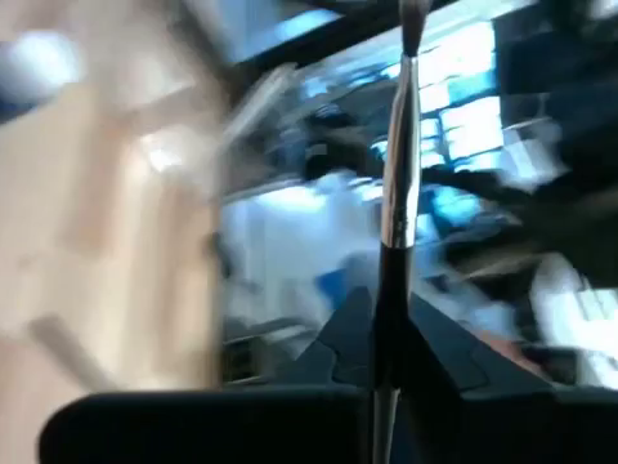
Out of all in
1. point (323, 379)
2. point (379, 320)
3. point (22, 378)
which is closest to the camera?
point (323, 379)

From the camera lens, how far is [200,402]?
3.6 cm

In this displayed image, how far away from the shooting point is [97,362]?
30.6 cm

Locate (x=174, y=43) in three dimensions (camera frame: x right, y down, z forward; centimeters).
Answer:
(-17.4, -24.6, 56.3)

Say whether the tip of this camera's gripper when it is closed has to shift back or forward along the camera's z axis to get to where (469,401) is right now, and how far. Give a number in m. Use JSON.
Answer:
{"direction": "back", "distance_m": 0.055}

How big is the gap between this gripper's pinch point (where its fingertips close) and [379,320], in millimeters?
25

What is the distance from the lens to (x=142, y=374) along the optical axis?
1.109 ft

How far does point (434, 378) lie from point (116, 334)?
316 millimetres

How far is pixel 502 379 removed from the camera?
58 mm

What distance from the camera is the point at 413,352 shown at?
0.253 feet

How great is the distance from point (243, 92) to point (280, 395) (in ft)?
2.122

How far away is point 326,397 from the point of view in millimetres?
35

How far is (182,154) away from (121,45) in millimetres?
123

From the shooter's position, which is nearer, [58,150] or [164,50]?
[58,150]

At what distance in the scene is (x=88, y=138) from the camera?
369 millimetres

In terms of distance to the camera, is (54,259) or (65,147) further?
(65,147)

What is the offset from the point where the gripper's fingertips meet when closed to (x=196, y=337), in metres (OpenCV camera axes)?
(-0.128, 0.081, 0.306)

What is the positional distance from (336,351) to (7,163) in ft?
1.020

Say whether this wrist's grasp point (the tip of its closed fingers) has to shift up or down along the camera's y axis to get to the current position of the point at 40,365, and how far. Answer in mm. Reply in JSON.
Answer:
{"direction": "down", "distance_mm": 62}

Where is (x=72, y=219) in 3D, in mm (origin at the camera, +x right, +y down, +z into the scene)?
(-175, -9, 327)

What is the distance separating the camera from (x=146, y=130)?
44.6cm

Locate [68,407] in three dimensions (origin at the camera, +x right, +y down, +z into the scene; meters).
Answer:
(-0.021, 0.015, 0.038)

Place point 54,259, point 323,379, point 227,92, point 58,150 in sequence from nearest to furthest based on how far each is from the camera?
point 323,379, point 54,259, point 58,150, point 227,92

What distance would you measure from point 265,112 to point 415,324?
1.922 feet

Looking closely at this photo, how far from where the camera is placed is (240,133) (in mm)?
611

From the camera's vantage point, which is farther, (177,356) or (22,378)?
(177,356)
